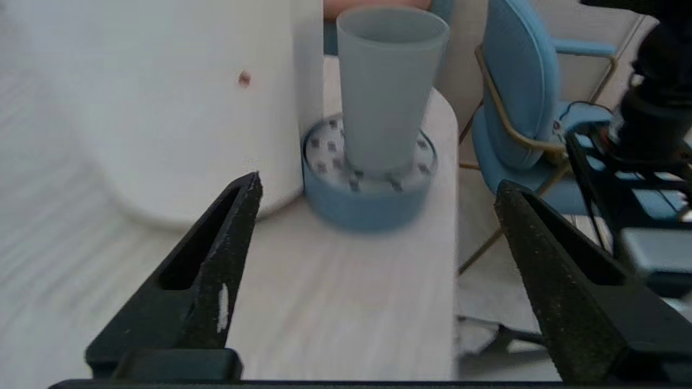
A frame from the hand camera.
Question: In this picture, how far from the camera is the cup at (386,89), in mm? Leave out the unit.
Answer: 243

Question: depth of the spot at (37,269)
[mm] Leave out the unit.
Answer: 299

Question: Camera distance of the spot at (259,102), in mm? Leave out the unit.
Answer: 248

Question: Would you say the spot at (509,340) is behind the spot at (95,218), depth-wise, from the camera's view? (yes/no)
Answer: yes

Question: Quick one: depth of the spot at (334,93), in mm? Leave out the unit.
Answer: 508

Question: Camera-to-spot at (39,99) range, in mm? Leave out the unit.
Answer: 492

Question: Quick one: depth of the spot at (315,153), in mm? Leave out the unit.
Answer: 324

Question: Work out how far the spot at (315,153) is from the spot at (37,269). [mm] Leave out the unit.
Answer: 260

